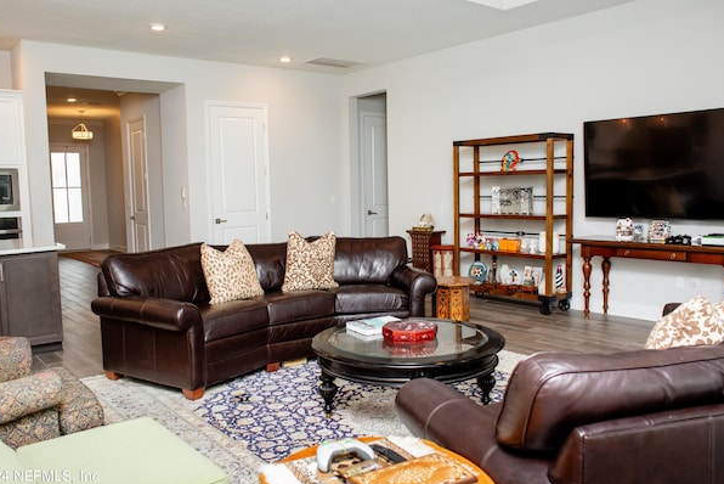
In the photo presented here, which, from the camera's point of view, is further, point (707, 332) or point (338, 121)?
point (338, 121)

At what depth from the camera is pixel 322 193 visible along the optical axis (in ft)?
28.0

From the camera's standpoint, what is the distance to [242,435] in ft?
10.3

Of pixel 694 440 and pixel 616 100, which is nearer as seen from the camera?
pixel 694 440

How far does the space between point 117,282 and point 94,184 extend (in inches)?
400

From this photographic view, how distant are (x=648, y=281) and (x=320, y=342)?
3.49m

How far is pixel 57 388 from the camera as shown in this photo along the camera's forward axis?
2001 mm

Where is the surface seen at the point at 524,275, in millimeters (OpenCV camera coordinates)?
(1669, 344, 6337)

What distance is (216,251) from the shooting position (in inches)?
176

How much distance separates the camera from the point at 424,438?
202 cm

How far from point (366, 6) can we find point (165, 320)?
3.21 metres

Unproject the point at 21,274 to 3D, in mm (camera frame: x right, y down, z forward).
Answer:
(-2621, 247, 4680)

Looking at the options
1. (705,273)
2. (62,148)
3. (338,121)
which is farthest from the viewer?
(62,148)

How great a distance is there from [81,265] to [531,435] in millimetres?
10338

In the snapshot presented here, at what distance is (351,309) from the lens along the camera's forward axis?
4.56 meters

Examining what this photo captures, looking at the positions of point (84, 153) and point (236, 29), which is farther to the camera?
point (84, 153)

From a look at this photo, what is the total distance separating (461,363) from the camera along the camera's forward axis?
3019 millimetres

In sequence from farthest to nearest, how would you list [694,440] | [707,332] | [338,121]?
[338,121], [707,332], [694,440]

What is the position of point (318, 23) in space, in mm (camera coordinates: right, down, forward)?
(-407, -2057, 5770)

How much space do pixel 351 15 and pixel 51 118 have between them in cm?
933

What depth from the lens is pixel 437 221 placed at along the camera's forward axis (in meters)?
7.41

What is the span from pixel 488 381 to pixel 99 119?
11.9m

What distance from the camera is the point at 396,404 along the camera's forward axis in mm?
2248
